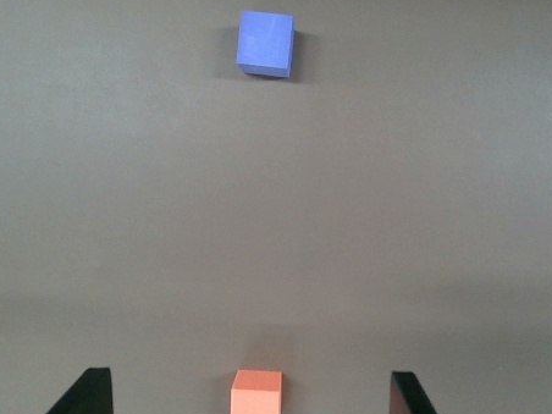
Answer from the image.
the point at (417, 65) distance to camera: 59.1 cm.
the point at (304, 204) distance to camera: 61.7 cm.
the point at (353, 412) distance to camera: 64.2 cm.
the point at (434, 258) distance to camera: 61.5 cm.
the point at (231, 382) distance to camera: 64.8 cm.
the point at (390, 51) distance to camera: 59.2 cm.
